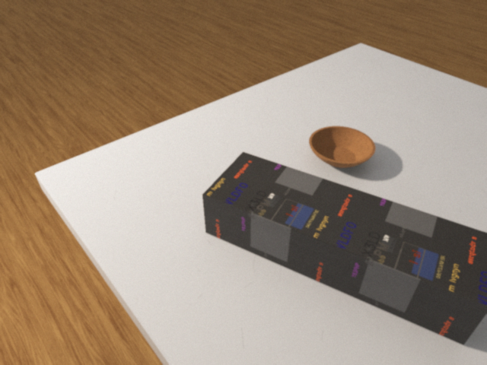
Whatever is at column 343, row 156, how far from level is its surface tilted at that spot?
0 deg.
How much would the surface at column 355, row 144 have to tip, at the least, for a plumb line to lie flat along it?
46 deg.
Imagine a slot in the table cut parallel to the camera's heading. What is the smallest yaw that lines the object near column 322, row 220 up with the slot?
61 deg.
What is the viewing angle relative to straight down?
49 deg.
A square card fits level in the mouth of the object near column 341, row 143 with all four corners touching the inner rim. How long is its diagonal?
3.0 inches.
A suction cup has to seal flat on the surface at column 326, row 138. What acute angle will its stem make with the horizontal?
44 deg.
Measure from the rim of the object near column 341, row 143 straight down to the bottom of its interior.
0.8 inches.
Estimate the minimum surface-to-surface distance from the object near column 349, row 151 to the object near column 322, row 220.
2.9 inches.
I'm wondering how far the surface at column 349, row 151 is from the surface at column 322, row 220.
7.7 inches.
